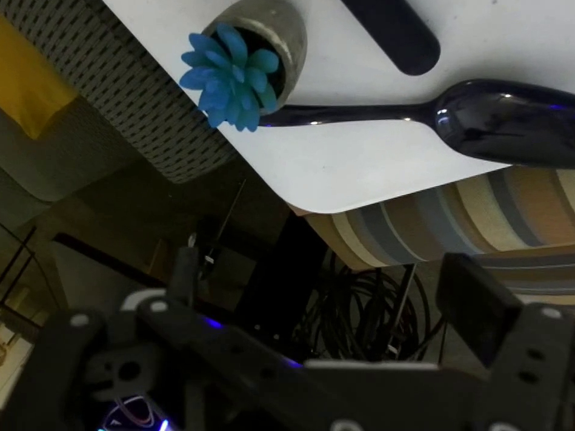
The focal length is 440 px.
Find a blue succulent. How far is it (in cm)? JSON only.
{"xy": [225, 74], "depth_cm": 24.0}
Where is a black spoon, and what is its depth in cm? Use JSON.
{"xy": [510, 123], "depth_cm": 24.1}
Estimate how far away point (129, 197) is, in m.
1.819
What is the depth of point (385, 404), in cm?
8.5
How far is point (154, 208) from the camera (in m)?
1.809
